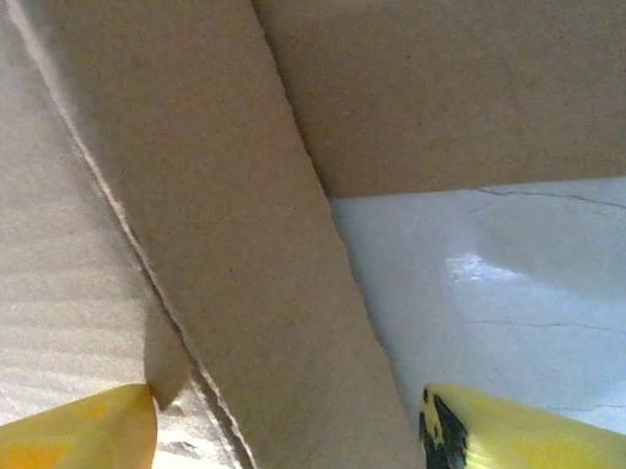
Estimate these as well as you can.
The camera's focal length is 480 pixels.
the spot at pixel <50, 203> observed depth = 7 cm
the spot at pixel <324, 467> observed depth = 10 cm
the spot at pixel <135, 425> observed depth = 8 cm
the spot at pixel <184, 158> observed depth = 7 cm
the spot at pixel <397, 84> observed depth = 10 cm
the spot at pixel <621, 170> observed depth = 9 cm
